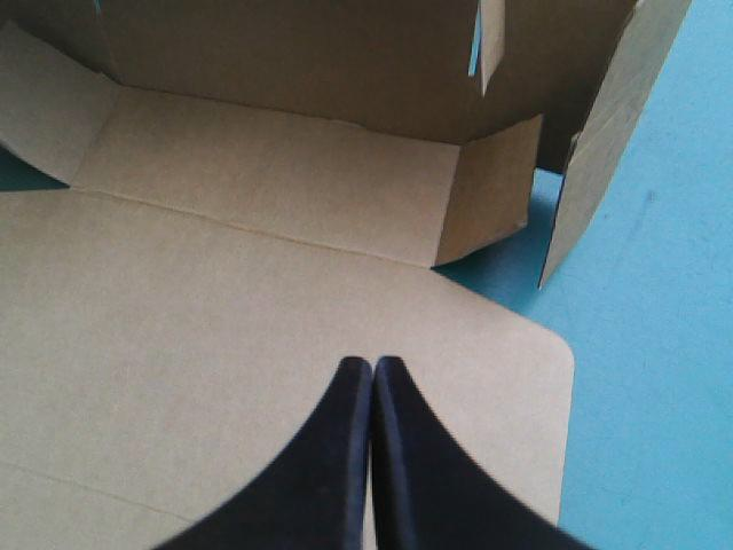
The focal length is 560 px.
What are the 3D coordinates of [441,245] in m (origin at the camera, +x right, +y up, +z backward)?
(0.052, 0.002, -0.390)

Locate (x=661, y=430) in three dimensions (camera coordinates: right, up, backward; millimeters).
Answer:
(176, -108, -339)

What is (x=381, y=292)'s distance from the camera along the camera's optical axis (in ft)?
1.245

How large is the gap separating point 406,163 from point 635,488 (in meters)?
0.254

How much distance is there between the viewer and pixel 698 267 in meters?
0.382

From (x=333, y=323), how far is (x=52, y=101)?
25.5 cm

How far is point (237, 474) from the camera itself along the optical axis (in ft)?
1.093

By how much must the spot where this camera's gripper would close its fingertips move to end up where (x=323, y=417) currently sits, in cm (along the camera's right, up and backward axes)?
(-0.8, 0.5, 3.1)

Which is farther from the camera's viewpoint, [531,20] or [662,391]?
[662,391]

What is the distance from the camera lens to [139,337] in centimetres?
37.0

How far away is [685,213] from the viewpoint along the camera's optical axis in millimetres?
399

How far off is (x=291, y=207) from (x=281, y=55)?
10.4 centimetres

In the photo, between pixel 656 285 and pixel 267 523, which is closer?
pixel 267 523

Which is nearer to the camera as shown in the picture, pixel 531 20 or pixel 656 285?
pixel 531 20

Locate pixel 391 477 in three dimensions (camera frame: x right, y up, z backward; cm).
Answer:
(0.4, -3.1, -7.8)

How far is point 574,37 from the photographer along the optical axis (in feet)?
0.975

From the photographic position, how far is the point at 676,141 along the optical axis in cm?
42.5

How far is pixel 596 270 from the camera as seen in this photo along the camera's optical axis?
0.383m

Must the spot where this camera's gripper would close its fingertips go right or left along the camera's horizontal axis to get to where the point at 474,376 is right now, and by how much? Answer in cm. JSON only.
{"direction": "right", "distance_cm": 6.7}

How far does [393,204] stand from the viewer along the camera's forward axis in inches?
16.05

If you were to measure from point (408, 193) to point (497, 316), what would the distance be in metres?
0.109

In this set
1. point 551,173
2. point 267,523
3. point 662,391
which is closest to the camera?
point 267,523

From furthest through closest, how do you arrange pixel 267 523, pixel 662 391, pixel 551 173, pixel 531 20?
pixel 551 173 > pixel 662 391 > pixel 531 20 > pixel 267 523

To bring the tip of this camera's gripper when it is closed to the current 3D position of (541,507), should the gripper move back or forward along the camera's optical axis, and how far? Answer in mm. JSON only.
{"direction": "forward", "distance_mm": 200}

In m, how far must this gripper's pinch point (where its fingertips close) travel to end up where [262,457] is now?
0.242

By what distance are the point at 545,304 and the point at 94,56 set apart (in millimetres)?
368

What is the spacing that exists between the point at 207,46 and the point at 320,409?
1.137ft
